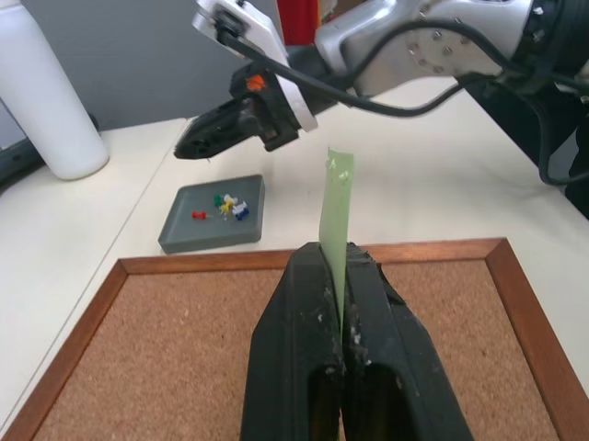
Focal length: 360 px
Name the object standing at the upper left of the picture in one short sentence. It is a white cylindrical container, like a bottle.
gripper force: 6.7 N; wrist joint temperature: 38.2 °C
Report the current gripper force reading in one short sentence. The gripper force is 6.7 N.
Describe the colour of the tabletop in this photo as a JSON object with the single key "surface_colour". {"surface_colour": "white"}
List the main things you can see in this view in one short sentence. I can see a framed cork board, a small tray of pushpins, a white cylindrical container, another robot arm and a green strip of paper held in a black gripper.
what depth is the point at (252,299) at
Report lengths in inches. 9.5 in
